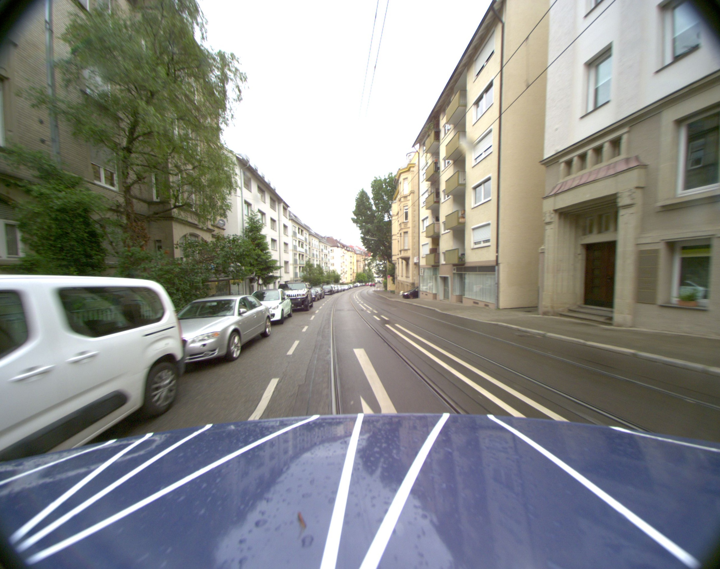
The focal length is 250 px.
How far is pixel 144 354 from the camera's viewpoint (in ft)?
10.1

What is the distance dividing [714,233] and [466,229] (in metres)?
11.7

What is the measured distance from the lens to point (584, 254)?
973 centimetres

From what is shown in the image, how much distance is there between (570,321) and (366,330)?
7753 millimetres

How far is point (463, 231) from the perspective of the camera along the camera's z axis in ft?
63.7

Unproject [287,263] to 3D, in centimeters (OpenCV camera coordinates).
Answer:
(-1222, -390, 4184)

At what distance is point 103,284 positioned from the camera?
9206 mm

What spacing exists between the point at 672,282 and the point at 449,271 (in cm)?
1355

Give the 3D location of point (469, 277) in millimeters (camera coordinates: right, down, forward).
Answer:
(7422, -667, 17339)

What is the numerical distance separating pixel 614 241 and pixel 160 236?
19608 mm

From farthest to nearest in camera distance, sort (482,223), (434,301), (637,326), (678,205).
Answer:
(434,301) > (482,223) > (637,326) > (678,205)

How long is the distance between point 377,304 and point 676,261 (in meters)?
16.4

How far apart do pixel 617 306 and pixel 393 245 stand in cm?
3859

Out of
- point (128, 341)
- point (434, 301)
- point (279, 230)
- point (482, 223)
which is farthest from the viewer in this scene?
point (279, 230)

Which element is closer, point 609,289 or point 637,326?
point 637,326

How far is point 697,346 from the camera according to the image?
5966mm

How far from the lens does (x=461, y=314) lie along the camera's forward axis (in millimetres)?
13398

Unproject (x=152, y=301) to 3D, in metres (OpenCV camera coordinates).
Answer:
(-2.90, 0.20, 3.52)

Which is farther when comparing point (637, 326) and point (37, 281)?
point (37, 281)

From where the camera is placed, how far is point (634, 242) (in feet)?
24.3

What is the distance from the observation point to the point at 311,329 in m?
9.94

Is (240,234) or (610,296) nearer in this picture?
(610,296)

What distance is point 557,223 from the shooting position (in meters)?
9.88
